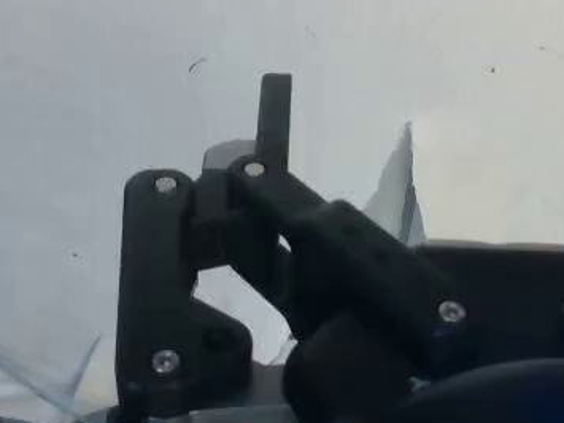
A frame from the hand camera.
<question>Please report the distance between the lens and pixel (499,167). No need to be exact. Say it as you would aloud.</question>
<answer>seventy centimetres</answer>
<question>If I drew a straight line from pixel (499,167) to pixel (251,40), how long would it be? No need to be exact. Say it as you would aloud.</question>
<answer>twenty-one centimetres</answer>
<question>distance from camera to pixel (162,54)? No need to be exact. Say it as you would aloud.</question>
<answer>sixty-five centimetres</answer>
